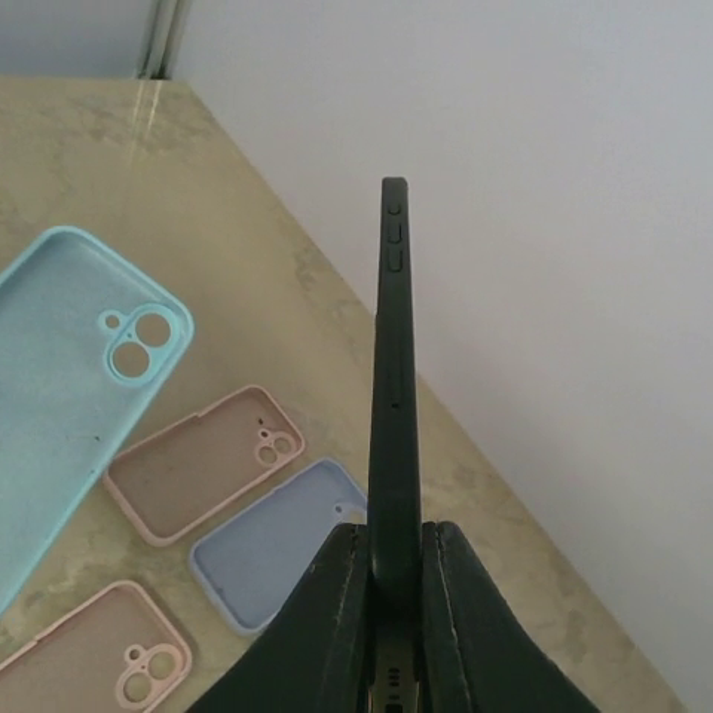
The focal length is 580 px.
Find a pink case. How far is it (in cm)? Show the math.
Position in the image: (176, 479)
Edge pixels: (125, 513), (280, 408)
Span in the image = sqrt((280 - 125)**2 + (513 - 408)**2) = 187 px
Actual span ~ 15.4 cm
Distance = focal length * actual span / span in the image = 580 * 15.4 / 187 = 47.8 cm
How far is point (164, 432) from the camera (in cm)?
44.8
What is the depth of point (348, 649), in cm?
6.1
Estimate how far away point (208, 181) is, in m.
0.65
